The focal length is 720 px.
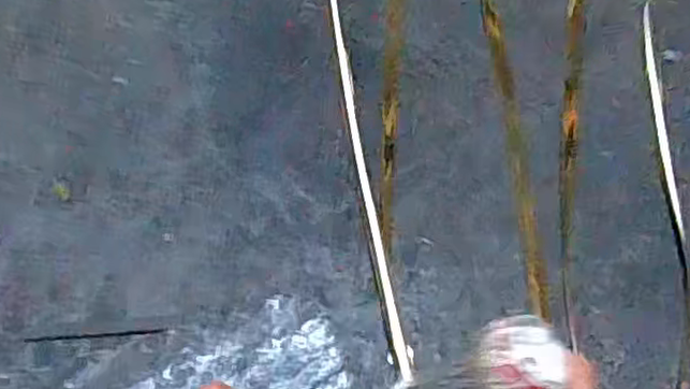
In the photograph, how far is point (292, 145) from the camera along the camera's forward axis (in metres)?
0.64

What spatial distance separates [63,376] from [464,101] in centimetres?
41.2

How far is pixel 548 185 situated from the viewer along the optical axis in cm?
64.6

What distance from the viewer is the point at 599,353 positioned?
57.6 centimetres

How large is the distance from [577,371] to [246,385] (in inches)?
9.83

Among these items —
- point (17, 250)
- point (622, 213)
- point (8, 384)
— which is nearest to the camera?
point (8, 384)

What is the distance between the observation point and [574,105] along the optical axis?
677mm

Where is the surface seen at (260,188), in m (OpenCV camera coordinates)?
(-0.073, -0.005, 0.624)

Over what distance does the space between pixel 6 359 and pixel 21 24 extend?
0.29 m

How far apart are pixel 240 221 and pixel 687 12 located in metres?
0.49

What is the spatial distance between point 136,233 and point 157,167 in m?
0.06

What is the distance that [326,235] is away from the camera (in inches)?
24.05

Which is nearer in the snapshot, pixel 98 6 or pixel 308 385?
pixel 308 385

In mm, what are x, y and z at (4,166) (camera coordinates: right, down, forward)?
(-277, -23, 599)

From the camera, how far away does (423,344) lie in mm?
568

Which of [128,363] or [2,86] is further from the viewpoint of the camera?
[2,86]

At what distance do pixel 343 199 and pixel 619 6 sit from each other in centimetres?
34.4

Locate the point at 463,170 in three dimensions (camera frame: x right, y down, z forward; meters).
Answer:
(0.106, -0.021, 0.650)

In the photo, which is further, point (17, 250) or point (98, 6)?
point (98, 6)

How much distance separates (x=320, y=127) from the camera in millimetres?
647

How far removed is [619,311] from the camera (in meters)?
0.59

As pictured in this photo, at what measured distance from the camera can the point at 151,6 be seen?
669 mm

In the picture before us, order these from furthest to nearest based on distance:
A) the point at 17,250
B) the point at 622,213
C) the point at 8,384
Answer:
the point at 622,213 → the point at 17,250 → the point at 8,384
